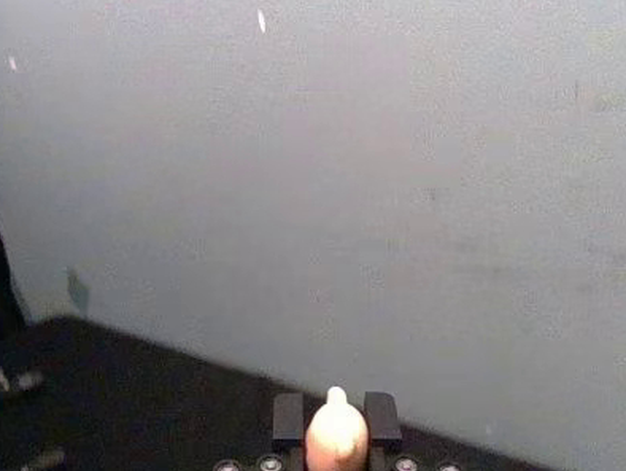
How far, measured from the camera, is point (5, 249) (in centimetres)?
102.2

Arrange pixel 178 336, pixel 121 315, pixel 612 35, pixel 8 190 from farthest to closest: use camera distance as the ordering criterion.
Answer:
pixel 8 190 → pixel 121 315 → pixel 178 336 → pixel 612 35

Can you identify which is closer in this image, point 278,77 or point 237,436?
point 278,77

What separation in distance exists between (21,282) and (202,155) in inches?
23.43

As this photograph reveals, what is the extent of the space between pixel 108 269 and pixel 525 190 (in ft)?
1.91

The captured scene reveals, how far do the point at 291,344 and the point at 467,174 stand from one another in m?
0.28

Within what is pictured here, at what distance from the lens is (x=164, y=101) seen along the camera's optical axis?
60.4cm

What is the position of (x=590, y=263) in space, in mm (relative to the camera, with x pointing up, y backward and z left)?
(-18, -400, -176)

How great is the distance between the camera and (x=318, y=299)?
1.901 ft

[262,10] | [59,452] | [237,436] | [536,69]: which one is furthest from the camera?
[237,436]

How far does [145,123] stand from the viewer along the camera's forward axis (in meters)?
0.64

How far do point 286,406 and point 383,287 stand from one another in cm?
37.5

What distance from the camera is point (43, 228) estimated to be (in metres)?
0.90

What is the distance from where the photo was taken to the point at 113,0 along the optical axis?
0.59 m

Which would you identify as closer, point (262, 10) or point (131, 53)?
point (262, 10)

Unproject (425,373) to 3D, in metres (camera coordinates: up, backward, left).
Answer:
(-0.116, -0.533, -0.094)

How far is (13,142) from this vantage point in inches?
33.43

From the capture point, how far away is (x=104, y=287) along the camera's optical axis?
848 mm

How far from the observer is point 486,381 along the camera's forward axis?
0.49 meters

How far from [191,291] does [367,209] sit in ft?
0.96

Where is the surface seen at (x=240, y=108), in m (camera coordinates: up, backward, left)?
(0.111, -0.543, 0.063)

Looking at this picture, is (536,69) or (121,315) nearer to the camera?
(536,69)

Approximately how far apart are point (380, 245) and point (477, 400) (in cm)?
14.6
